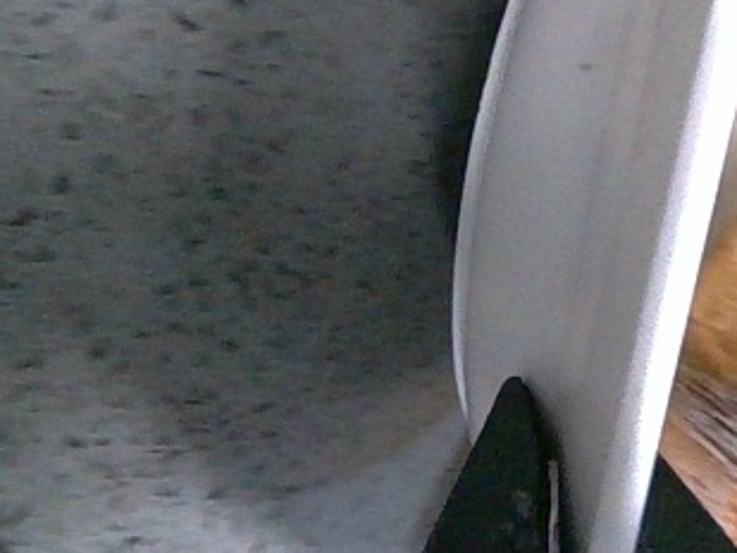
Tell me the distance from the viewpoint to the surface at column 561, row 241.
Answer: 8.9cm
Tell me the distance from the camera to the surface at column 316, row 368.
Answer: 14.1cm
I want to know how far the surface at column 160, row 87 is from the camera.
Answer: 10.8cm
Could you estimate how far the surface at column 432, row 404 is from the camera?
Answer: 16.7cm
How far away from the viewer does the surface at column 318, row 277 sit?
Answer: 13.5cm
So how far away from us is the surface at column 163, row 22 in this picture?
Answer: 10.6cm
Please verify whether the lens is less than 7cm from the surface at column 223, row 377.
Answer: no
